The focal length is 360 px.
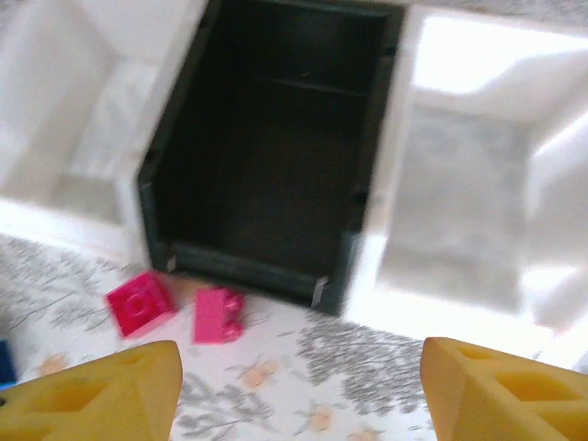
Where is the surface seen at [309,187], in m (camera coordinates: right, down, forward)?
(0.009, -0.023, 0.260)

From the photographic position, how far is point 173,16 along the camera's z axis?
0.25 meters

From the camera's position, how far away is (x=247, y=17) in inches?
9.26

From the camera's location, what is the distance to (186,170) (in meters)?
0.22

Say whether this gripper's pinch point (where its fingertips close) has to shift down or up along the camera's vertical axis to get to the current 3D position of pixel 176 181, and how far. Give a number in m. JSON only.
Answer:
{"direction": "up", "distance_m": 0.059}

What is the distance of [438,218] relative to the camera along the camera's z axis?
0.812 feet

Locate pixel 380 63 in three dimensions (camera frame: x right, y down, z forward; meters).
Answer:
(0.047, -0.087, 0.198)

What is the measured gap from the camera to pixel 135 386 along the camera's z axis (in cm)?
7.0

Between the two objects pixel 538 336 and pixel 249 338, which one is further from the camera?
pixel 249 338

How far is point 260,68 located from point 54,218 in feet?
0.59

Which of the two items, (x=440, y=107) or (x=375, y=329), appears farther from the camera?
(x=440, y=107)

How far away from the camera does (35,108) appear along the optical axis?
24.7cm

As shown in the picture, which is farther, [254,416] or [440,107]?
[440,107]

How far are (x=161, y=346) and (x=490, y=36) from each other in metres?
0.23

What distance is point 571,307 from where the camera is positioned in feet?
0.57

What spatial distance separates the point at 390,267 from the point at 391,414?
3.54 inches

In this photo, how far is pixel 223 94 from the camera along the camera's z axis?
0.25m

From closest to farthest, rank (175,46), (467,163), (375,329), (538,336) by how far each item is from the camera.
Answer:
(538,336), (175,46), (375,329), (467,163)

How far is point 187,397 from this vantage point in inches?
8.99

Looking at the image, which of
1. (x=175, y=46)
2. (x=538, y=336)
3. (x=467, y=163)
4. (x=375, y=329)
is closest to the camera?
(x=538, y=336)

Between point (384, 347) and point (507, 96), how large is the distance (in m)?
0.19

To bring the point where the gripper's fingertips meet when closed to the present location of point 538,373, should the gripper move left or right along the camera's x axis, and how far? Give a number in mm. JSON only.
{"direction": "right", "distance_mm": 47}

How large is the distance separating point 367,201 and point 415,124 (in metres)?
0.12

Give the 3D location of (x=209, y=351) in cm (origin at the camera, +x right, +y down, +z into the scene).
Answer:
(-5.7, 8.6, 23.6)

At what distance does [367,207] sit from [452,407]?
0.11 meters

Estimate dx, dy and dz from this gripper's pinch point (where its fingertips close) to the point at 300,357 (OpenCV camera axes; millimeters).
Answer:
(2, 53, 137)

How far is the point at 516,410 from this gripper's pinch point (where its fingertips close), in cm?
5.0
